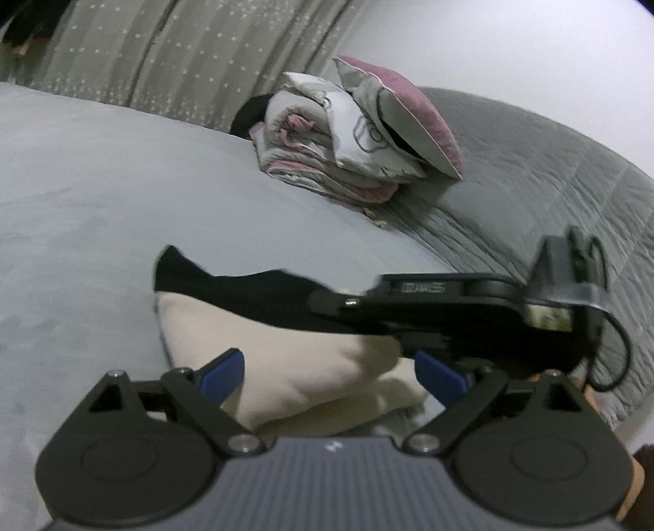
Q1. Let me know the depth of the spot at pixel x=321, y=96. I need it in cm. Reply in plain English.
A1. The camera is separated from the spot at pixel x=321, y=96 by 93.8 cm.

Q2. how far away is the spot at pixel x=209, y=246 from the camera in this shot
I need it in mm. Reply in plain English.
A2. Looking through the camera, the spot at pixel x=209, y=246 is about 381 mm away.

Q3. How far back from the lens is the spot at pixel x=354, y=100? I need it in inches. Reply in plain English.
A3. Measured from the camera, the spot at pixel x=354, y=100 is 37.6 in away.

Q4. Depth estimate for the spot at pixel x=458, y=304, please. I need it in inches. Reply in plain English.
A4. The distance between the lens and the spot at pixel x=458, y=304 is 5.7 in.

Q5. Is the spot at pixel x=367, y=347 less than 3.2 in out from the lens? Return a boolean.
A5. False

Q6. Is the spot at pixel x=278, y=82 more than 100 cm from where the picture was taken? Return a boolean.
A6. True

